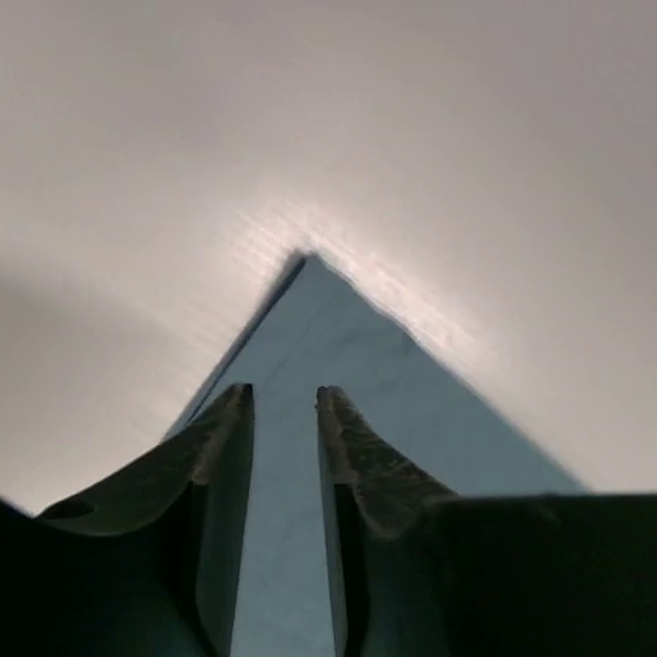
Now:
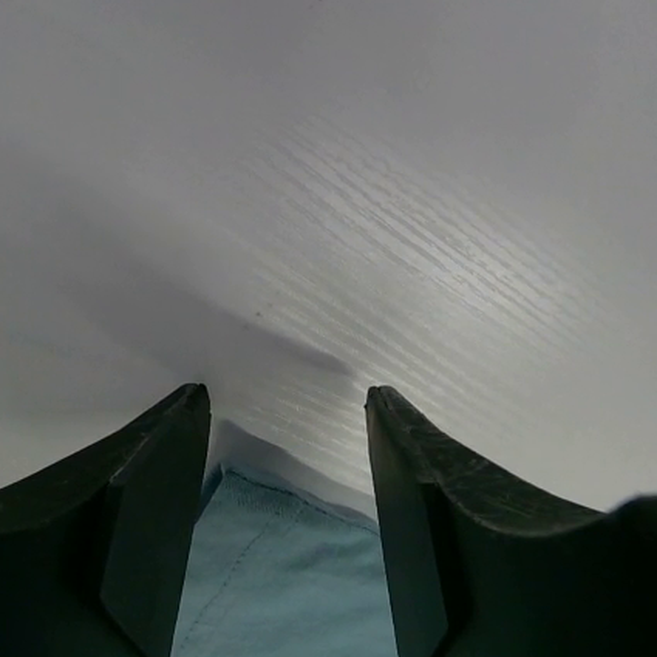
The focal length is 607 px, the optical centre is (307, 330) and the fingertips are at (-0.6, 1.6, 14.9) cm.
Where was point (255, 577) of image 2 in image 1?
[313, 346]
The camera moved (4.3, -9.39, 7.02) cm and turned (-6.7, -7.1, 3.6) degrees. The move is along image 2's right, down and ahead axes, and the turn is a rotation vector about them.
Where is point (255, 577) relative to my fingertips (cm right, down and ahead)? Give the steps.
Match in image 1: (313, 346)
Lens distortion: small
With the camera's turn undone = (313, 346) rotated by (6.7, 7.1, -3.6) degrees = (388, 272)
Disparity in y = 272 - 577 = -305 px
Pixels from centre = 272 - 330 = -58 px
Depth = (focal length * move down - pixels from centre * move ahead) / disparity = (607 * (-9.39) - (-58) * 7.02) / (-305) = (-5699.73 - (-407.16)) / (-305) = -5292.57 / (-305) = 17.4 cm
Right of the camera = (x - centre x) * depth / focal length = (255 - 307) * 17.4 / 607 = -1.5 cm
Down from the camera = (y - centre y) * depth / focal length = (577 - 330) * 17.4 / 607 = 7.1 cm
Offset = (right, down, depth) - fingertips = (-1.5, 7.1, 17.4) - (-0.6, 1.6, 14.9) = (-0.9, 5.5, 2.5) cm
Between the fingers? no
